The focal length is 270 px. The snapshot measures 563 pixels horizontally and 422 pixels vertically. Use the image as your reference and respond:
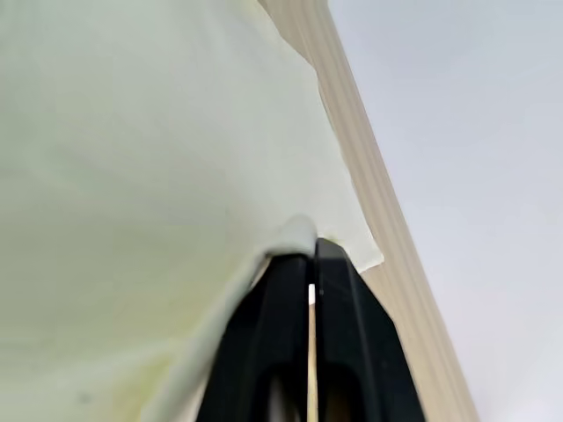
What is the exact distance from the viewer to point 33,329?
153 mm

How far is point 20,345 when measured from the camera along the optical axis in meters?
0.148

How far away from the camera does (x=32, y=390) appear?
145 mm

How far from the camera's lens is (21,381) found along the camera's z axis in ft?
0.472

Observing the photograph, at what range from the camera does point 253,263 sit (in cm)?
7.4

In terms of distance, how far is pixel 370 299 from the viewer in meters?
0.064

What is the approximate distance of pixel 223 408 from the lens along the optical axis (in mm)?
46
